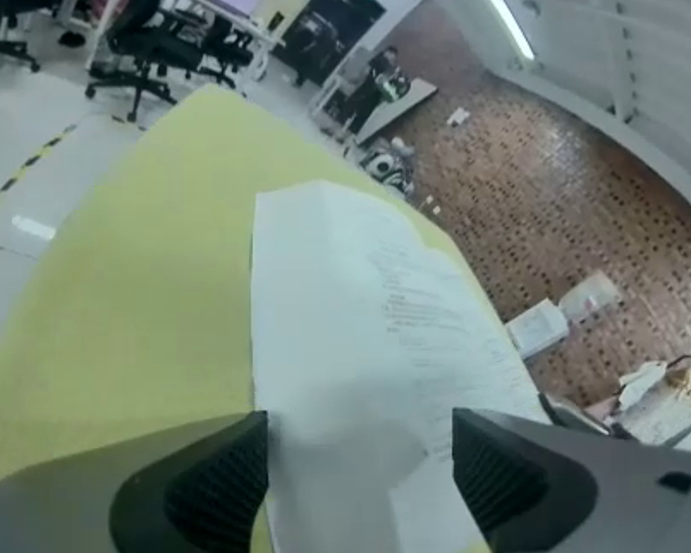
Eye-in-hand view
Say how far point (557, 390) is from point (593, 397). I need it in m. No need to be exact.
Close to 0.3m.
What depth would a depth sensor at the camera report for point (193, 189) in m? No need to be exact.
Approximately 0.2m.
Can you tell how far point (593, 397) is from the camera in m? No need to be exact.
Around 1.5m.
